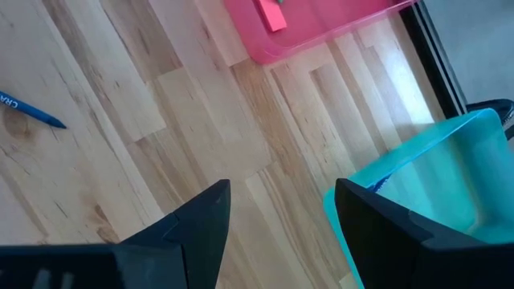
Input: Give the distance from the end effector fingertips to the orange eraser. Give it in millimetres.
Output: 262
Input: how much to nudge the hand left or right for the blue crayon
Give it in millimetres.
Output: left: 227
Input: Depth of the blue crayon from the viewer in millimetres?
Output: 219
